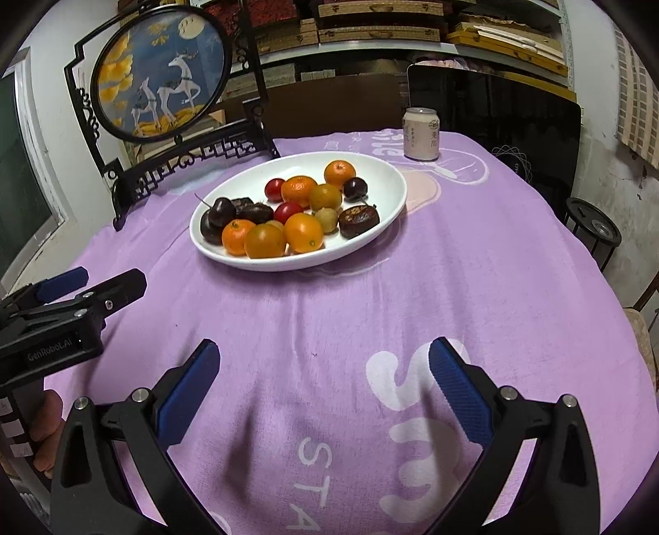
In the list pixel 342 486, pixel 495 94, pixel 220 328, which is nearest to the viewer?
pixel 342 486

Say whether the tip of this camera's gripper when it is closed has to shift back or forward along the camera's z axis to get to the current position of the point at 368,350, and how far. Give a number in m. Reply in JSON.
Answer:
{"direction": "forward", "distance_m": 0.036}

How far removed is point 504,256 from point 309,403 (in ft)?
0.696

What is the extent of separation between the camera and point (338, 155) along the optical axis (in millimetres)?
356

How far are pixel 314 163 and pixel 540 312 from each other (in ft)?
1.151

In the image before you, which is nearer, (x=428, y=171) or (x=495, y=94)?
(x=428, y=171)

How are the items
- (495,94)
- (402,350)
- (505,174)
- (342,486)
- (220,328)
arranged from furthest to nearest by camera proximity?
(495,94) > (505,174) > (220,328) > (402,350) > (342,486)

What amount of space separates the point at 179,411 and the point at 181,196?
48.2cm

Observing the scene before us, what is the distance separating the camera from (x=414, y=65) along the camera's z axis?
715 mm

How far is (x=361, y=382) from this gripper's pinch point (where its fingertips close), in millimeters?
46

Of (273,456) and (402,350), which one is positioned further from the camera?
(402,350)

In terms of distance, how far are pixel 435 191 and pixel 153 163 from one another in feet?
1.774

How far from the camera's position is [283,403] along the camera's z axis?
144 millimetres

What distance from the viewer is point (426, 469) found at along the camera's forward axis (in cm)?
9.8

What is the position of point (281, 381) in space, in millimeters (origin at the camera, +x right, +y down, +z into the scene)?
(-30, 75, 156)

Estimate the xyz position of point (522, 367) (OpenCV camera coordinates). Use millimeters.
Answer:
(134, 68, 126)

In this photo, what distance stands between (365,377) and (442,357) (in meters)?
0.065

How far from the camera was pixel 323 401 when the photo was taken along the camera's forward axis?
0.470 feet

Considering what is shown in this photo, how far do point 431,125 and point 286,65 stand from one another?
0.945m

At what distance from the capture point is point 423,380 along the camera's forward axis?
5.51 inches

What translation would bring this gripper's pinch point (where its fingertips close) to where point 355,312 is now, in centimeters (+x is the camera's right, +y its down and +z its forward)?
(2.1, -0.3, 6.1)

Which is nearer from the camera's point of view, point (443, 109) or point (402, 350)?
point (402, 350)

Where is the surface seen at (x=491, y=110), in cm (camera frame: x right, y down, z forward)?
(147.0, -141.3, 157.7)

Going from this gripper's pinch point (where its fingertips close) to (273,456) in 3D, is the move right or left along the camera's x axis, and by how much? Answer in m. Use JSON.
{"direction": "left", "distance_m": 0.033}

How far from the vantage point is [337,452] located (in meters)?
0.118

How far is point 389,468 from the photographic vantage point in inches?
4.19

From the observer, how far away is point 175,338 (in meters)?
0.189
